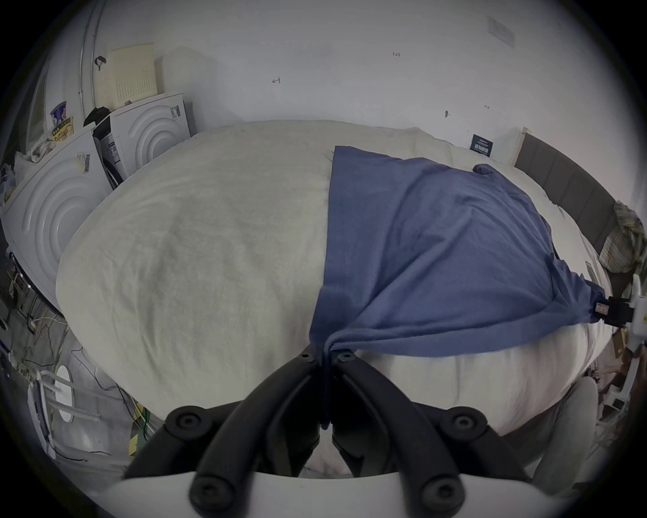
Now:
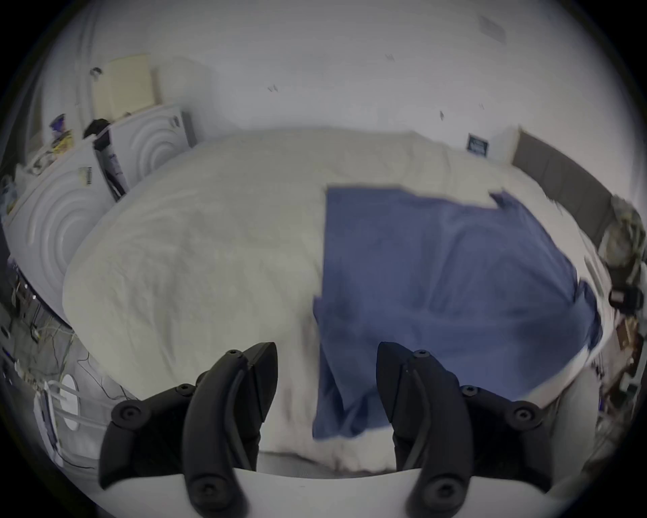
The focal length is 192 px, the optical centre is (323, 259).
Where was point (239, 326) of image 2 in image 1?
[222, 314]
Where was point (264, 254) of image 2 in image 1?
[255, 239]
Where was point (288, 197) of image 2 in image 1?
[284, 183]
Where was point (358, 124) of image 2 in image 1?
[360, 118]
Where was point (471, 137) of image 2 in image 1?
[476, 137]
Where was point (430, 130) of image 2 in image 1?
[434, 128]
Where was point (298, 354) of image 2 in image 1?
[283, 347]
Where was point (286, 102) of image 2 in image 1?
[289, 94]
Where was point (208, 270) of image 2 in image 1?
[196, 255]
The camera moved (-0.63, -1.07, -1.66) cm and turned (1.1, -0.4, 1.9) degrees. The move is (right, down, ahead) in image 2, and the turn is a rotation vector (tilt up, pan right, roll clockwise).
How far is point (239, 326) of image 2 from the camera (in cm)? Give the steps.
In image 1: (222, 314)
Lens distortion: too large to triangulate
Depth ≈ 17.9 cm
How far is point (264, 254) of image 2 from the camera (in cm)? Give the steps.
In image 1: (255, 239)
Lens distortion: small
Corrected for the turn = (255, 239) rotated by (-1.1, 0.4, -1.9) degrees = (256, 245)
Parallax in y = 245 - 254 = -9 px, too small to triangulate
Depth ≈ 24.1 cm
